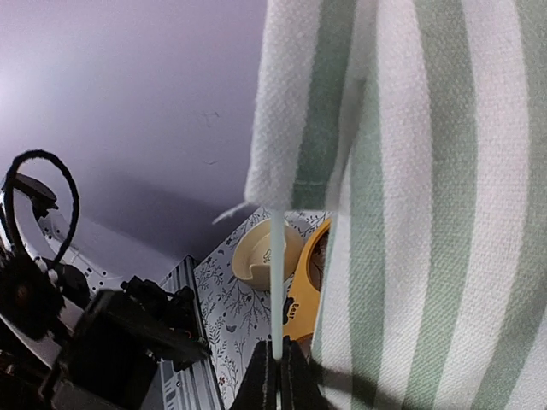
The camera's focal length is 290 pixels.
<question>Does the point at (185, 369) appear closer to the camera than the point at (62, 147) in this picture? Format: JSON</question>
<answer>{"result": true}</answer>
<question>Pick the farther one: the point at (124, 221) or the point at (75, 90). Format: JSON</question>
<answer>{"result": "point at (124, 221)"}</answer>
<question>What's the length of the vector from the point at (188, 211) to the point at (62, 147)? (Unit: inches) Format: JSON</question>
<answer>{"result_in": 13.1}</answer>
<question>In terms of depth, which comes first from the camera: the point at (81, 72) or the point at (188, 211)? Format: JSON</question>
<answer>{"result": "point at (81, 72)"}</answer>
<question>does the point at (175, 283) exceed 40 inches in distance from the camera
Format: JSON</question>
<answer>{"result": false}</answer>
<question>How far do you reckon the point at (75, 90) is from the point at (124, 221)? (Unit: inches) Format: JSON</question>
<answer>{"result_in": 12.5}</answer>
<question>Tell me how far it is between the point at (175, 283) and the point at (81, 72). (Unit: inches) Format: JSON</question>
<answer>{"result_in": 20.7}</answer>
